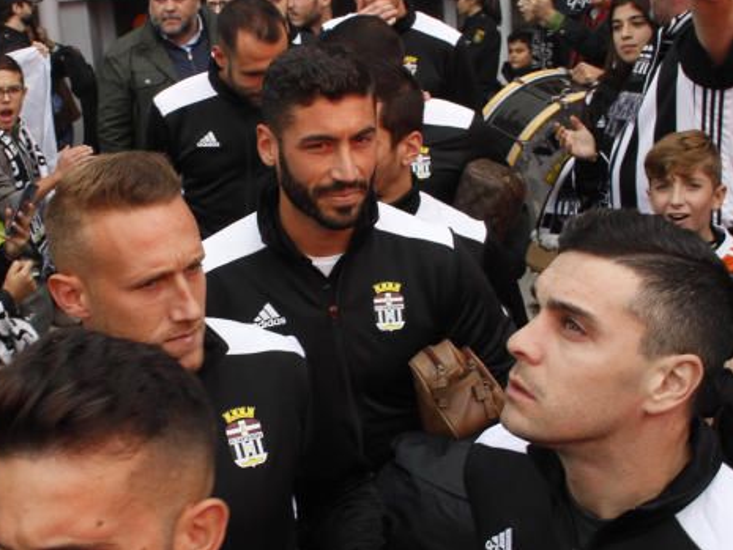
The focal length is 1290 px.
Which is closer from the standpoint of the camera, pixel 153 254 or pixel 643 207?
pixel 153 254

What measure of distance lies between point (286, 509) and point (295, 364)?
0.33m

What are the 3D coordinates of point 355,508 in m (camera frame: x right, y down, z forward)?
(-0.03, 0.58, 3.17)

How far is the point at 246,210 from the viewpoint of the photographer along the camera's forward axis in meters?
6.20

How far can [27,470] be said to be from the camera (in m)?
1.74

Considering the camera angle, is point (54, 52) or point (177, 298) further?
point (54, 52)

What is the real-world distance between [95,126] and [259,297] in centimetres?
686

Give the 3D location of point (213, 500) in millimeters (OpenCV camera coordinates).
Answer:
(-221, 326, 1844)

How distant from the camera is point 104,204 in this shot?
2777 millimetres

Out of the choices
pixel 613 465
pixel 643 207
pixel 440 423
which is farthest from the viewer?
pixel 643 207

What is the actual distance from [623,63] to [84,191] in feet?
14.7

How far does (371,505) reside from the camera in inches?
125

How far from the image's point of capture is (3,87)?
7024 mm

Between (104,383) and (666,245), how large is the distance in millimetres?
1277

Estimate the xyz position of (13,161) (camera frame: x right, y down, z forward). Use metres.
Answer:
(-1.83, -0.59, 6.57)

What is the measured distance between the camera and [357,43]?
5546 millimetres

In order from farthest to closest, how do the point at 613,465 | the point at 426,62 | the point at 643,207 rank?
the point at 426,62 > the point at 643,207 > the point at 613,465

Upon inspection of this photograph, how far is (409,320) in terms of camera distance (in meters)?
3.52

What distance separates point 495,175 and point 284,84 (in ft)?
5.39

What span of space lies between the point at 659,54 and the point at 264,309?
270cm

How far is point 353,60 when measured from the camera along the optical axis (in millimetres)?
3750

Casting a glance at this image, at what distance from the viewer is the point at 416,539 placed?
3.09 m

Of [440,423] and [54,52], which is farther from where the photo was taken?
[54,52]
